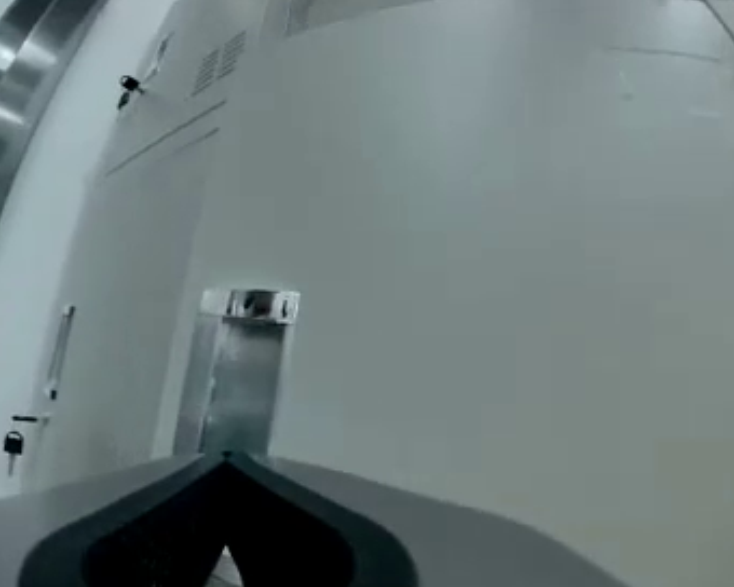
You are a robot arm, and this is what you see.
Prompt: How far off is the surface at 33,22 from whoever took this picture? Answer in a sentence.
Response: The camera is 21.8 centimetres from the surface at 33,22.

Prompt: Which is the more faraway one, the surface at 22,221 or the surface at 488,270? Answer in a sentence.
Response: The surface at 22,221 is further away.

Prompt: What's the z-distance of the surface at 113,355 from the camera? Answer in a sentence.
Response: It's roughly 19.7 centimetres from the lens.

Prompt: Find the depth of the surface at 74,55. Answer in a sentence.
Response: The depth is 29.1 centimetres.

